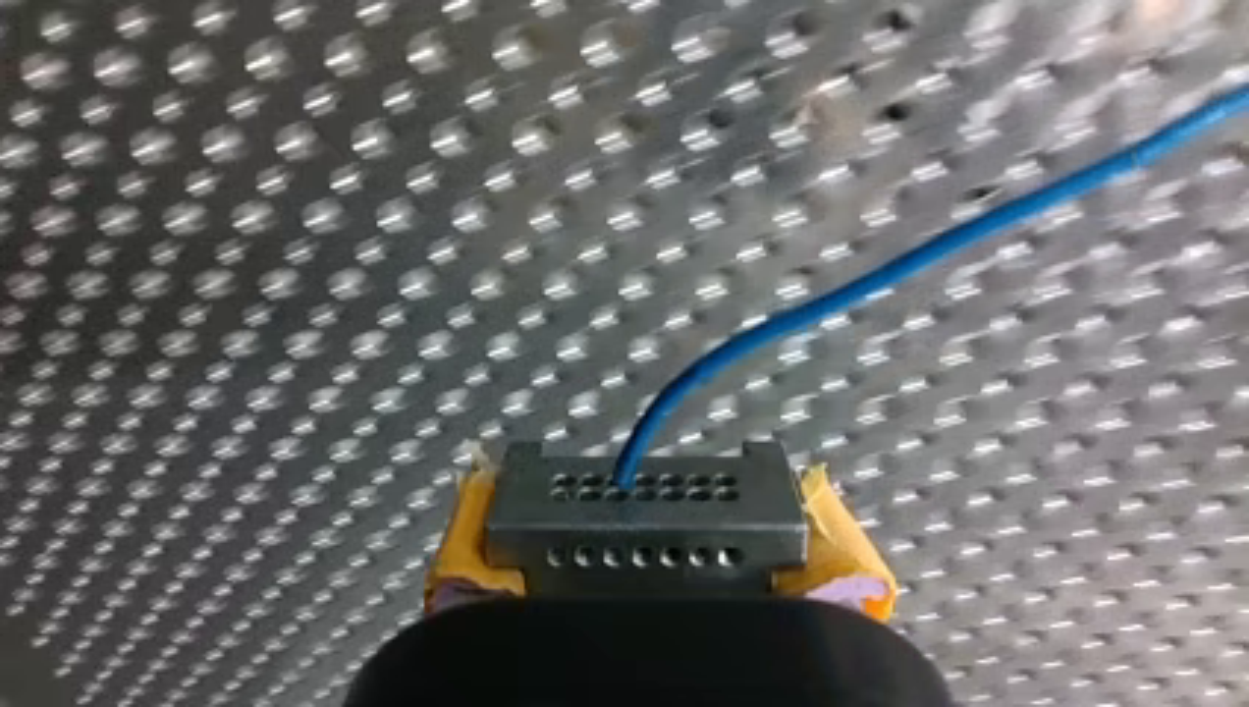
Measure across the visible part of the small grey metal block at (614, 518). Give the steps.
Real span ~ 4.1 cm
Edges: (487, 518), (802, 518)
Apparent span = 802 - 487 = 315 px
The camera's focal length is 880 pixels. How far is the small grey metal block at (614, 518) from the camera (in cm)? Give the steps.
Distance = focal length * real span / apparent span = 880 * 4.1 / 315 = 11.5 cm
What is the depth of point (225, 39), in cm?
20.8
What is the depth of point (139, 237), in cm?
24.4
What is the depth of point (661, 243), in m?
0.222
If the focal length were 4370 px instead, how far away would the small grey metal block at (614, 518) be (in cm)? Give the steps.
Distance = focal length * real span / apparent span = 4370 * 4.1 / 315 = 56.9 cm
